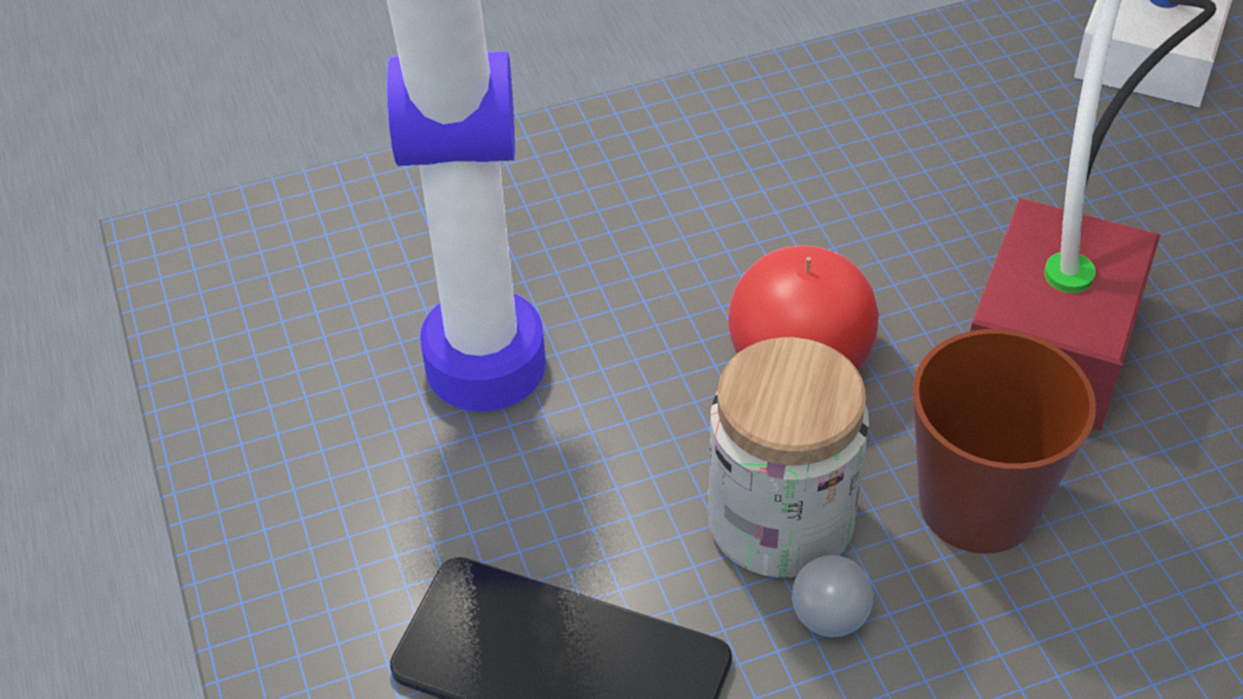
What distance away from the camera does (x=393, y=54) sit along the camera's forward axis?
2.440 metres

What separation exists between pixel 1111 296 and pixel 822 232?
7.49 inches

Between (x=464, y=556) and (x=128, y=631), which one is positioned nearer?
(x=464, y=556)

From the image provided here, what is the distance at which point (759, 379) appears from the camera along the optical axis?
80.5 cm

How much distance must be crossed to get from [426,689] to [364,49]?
5.791 feet

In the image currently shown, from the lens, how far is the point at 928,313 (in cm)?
97.7

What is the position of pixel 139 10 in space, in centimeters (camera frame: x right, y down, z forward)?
(-72.5, -51.0, 252.2)

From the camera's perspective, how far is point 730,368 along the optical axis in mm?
810

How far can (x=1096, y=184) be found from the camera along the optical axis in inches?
41.10

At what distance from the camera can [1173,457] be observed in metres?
0.904

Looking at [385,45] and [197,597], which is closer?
[197,597]

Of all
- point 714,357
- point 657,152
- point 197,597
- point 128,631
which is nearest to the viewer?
point 197,597

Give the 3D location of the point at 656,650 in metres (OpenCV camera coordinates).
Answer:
(0.017, 0.148, 0.824)

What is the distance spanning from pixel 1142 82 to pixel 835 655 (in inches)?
18.79

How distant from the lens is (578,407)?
0.937 m

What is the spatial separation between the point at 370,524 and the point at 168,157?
5.058 feet

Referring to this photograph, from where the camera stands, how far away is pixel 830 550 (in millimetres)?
848

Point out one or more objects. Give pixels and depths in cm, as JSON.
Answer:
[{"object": "phone", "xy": [547, 644], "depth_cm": 82.8}, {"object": "jar", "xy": [786, 455], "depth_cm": 78.1}]
